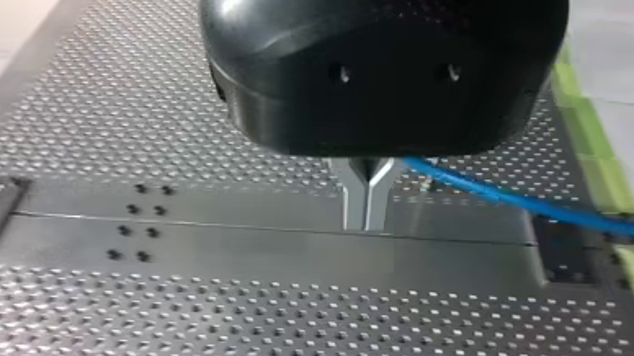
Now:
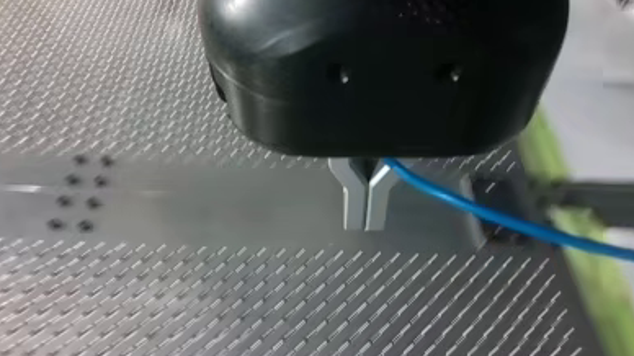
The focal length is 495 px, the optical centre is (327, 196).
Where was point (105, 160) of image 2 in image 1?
[166, 189]
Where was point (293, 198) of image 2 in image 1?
[345, 231]
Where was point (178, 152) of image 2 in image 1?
[237, 180]
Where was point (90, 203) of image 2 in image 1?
[149, 232]
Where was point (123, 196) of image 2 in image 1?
[180, 226]
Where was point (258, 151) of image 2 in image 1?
[312, 181]
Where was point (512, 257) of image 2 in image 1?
[574, 301]
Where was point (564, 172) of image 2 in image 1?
[633, 205]
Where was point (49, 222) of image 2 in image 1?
[109, 252]
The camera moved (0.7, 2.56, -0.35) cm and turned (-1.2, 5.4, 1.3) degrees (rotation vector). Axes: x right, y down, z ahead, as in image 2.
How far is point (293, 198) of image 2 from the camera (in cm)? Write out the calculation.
Match in image 1: (345, 231)
Lens distortion: small
Corrected for the turn = (345, 231) rotated by (1.2, -5.4, -1.3) degrees = (299, 221)
Shift in y = 221 - 198 = 23 px
Pixels from centre = 221 - 196 = 25 px
Depth = (focal length * move down - pixels from centre * move ahead) / shift = (495 * 2.56 - 25 * (-0.35)) / 23 = (1267.2 - (-8.75)) / 23 = 1275.95 / 23 = 55.5 cm
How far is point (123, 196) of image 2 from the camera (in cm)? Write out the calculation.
Match in image 1: (180, 226)
Lens distortion: small
Corrected for the turn = (180, 226) rotated by (1.2, -5.4, -1.3) degrees = (128, 220)
Shift in y = 220 - 196 = 24 px
Pixels from centre = 220 - 196 = 24 px
Depth = (focal length * move down - pixels from centre * move ahead) / shift = (495 * 2.56 - 24 * (-0.35)) / 24 = (1267.2 - (-8.4)) / 24 = 1275.6 / 24 = 53.1 cm
